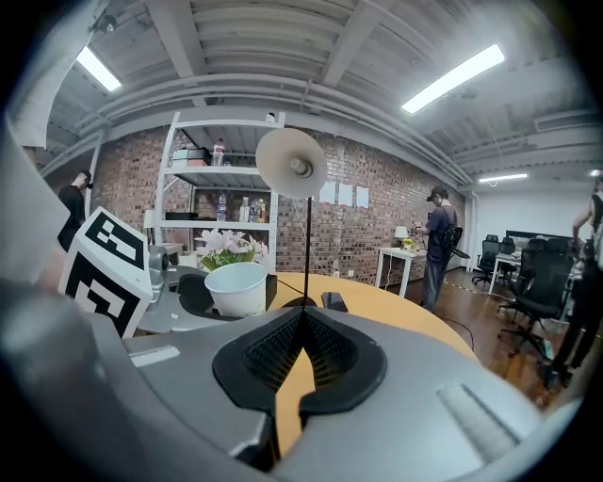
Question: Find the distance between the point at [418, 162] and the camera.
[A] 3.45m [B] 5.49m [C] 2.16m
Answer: C

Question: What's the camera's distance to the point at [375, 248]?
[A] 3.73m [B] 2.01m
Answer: B

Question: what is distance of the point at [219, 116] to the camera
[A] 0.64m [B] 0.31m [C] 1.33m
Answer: C

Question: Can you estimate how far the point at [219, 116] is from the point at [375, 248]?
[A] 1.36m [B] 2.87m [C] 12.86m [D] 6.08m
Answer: B

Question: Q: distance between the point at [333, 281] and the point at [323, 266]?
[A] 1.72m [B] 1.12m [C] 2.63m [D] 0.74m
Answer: B

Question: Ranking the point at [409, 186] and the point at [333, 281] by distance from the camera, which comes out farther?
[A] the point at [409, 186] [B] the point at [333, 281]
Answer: A

